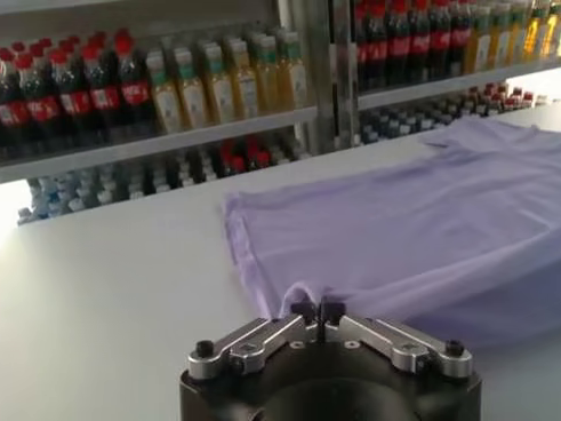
1. How distant is the counter at <88, 310> from pixel <26, 320> in m?
0.055m
2. Say the depth of pixel <533, 395>. Report lengths in m.
0.229m
3. If you stretched a string from pixel <369, 155> straight to pixel <47, 200>, how long would it be in m?
0.999m
